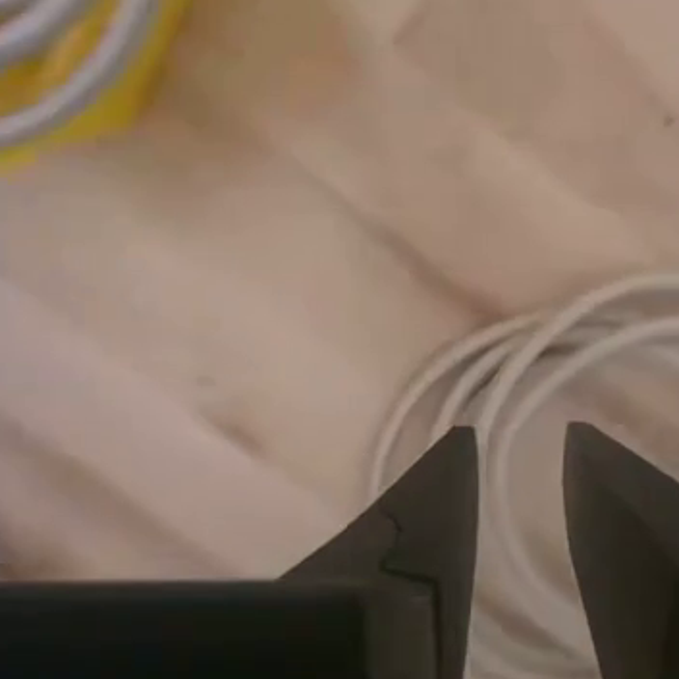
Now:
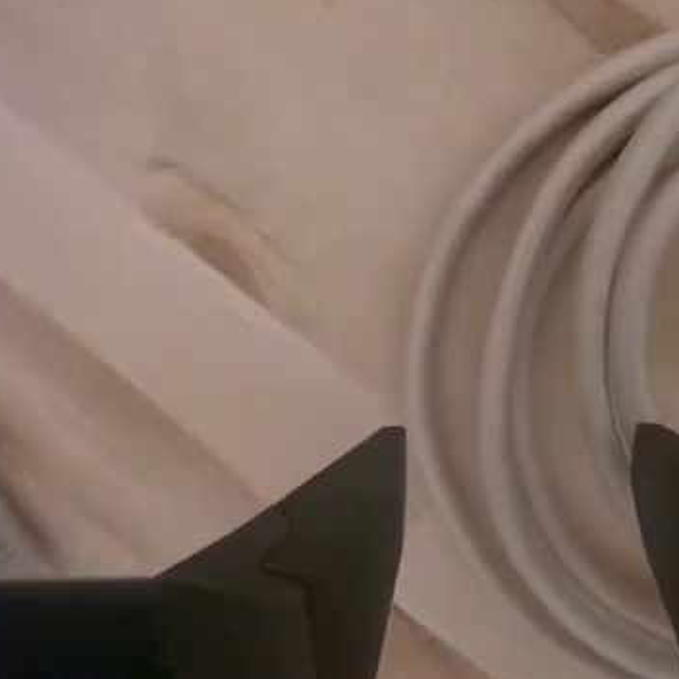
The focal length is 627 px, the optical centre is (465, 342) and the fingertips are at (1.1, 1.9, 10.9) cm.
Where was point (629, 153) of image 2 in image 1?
[497, 378]
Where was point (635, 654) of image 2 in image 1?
[541, 675]
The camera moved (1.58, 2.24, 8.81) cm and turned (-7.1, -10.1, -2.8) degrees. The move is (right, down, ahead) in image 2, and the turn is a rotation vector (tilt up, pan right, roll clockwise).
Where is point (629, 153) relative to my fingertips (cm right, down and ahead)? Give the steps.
In image 1: (497, 378)
Lens distortion: small
Corrected for the turn = (497, 378) rotated by (7.1, 10.1, 2.8) degrees = (610, 304)
Shift in y = 304 - 153 = 151 px
Pixels from centre = 304 - 342 = -38 px
Depth = (focal length * move down - pixels from centre * move ahead) / shift = (627 * 2.24 - (-38) * 8.81) / 151 = (1404.48 - (-334.78)) / 151 = 1739.26 / 151 = 11.5 cm
Right of the camera = (x - centre x) * depth / focal length = (629 - 465) * 11.5 / 627 = 3.0 cm
Down from the camera = (y - centre y) * depth / focal length = (153 - 342) * 11.5 / 627 = -3.5 cm
Offset = (right, down, depth) - fingertips = (3.0, -3.5, 11.5) - (1.1, 1.9, 10.9) = (1.9, -5.4, 0.6) cm
Between the fingers? no
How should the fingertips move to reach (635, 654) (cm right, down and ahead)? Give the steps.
In image 1: (541, 675)
Lens distortion: small
Corrected for the turn = (541, 675) rotated by (7.1, 10.1, 2.8) degrees = (635, 596)
Shift in y = 596 - 654 = -58 px
Pixels from centre = 596 - 342 = 254 px
Depth = (focal length * move down - pixels from centre * move ahead) / shift = (627 * 2.24 - 254 * 8.81) / (-58) = (1404.48 - 2237.74) / (-58) = -833.26 / (-58) = 14.4 cm
Right of the camera = (x - centre x) * depth / focal length = (635 - 465) * 14.4 / 627 = 3.9 cm
Down from the camera = (y - centre y) * depth / focal length = (654 - 342) * 14.4 / 627 = 7.2 cm
Offset = (right, down, depth) - fingertips = (3.9, 7.2, 14.4) - (1.1, 1.9, 10.9) = (2.8, 5.3, 3.5) cm
Between the fingers? no
